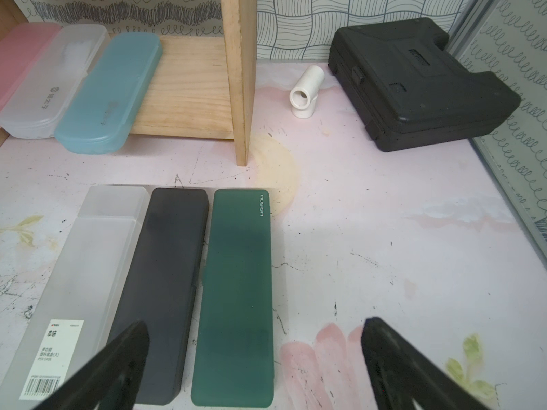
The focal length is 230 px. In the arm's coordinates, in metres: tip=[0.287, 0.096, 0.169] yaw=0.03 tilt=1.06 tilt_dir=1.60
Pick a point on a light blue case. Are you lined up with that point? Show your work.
Light blue case: at (93, 128)
Where the gripper would land if it went straight down: (254, 351)
Gap right in the picture: about -0.181 m
Gap up in the picture: about 0.195 m
Picture right, in the arm's axes = (cos(yaw), sin(yaw)) = (cos(0.03), sin(0.03)) = (1.000, 0.030)
Picture up, in the arm's axes = (-sin(yaw), cos(yaw)) = (-0.030, 1.000)
Move = gap right * picture right + gap up * picture up = -0.181 * (1.000, 0.030) + 0.195 * (-0.030, 1.000) = (-0.187, 0.190) m
Target = tip + move = (0.287, 0.096) + (-0.187, 0.190) = (0.100, 0.286) m
Distance to move = sqrt((-0.187)^2 + 0.190^2) = 0.267 m
Lined up (within 0.02 m)? 0.267 >= 0.02, so no
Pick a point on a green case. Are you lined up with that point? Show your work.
Green case: at (234, 359)
Where the gripper would land if it went straight down: (254, 351)
Gap right in the picture: about -0.017 m
Gap up in the picture: about -0.005 m
Picture right, in the arm's axes = (cos(yaw), sin(yaw)) = (cos(0.03), sin(0.03)) = (1.000, 0.030)
Picture up, in the arm's axes = (-sin(yaw), cos(yaw)) = (-0.030, 1.000)
Move = gap right * picture right + gap up * picture up = -0.017 * (1.000, 0.030) + (-0.005) * (-0.030, 1.000) = (-0.017, -0.006) m
Target = tip + move = (0.287, 0.096) + (-0.017, -0.006) = (0.270, 0.090) m
Distance to move = sqrt((-0.017)^2 + (-0.006)^2) = 0.018 m
Lined up (within 0.02 m)? 0.018 < 0.02, so yes
